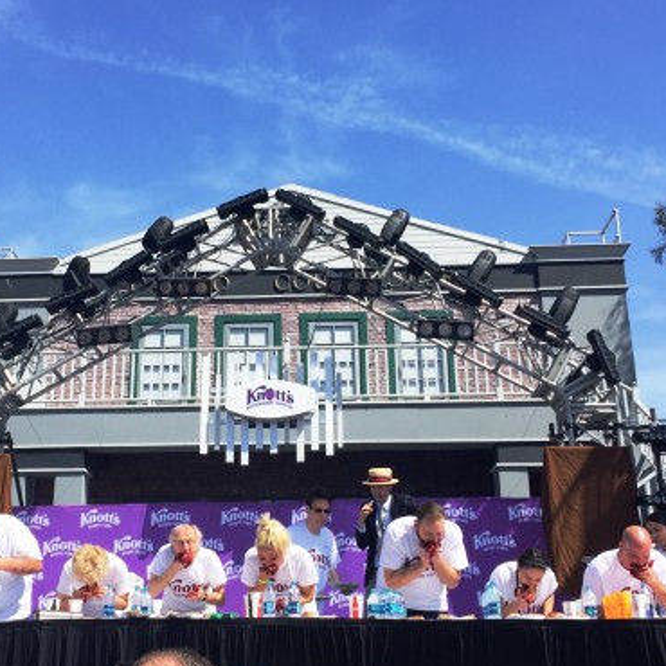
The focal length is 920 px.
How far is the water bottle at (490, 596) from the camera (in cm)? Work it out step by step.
Opposite edges: (490, 577), (490, 619)
Actual size: about 25.0 cm
Size in pixels = 619 - 577 = 42 px
Depth = focal length * actual size / size in pixels = 920 * 25.0 / 42 = 547.6 cm
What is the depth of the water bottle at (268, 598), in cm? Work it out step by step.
Opposite edges: (269, 579), (269, 617)
Actual size: about 22.9 cm
Size in pixels = 617 - 579 = 38 px
Depth = focal length * actual size / size in pixels = 920 * 22.9 / 38 = 554.4 cm
